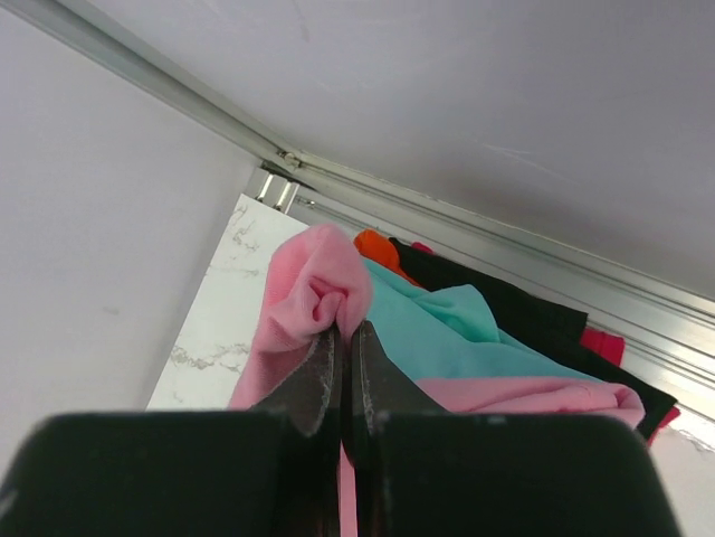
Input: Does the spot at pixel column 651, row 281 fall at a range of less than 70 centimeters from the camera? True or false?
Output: true
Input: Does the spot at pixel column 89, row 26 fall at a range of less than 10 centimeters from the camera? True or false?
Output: false
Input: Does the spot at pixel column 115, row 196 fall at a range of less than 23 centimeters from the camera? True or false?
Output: false
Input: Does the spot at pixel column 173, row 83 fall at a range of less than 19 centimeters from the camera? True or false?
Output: false
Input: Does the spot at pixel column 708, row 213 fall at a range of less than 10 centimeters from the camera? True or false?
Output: false
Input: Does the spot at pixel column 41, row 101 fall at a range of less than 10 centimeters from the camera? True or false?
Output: false
